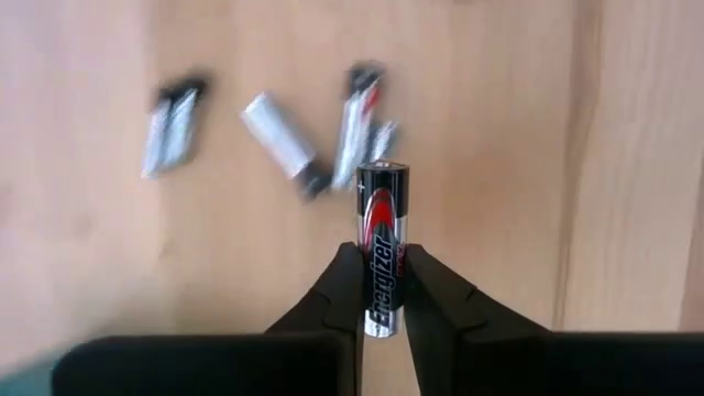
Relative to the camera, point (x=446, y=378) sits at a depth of 7 cm.
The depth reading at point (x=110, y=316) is 20 cm.
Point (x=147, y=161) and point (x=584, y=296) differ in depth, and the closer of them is point (x=584, y=296).
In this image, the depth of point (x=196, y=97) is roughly 17 cm.
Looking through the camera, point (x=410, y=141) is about 15 cm away.
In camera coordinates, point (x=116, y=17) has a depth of 17 cm.
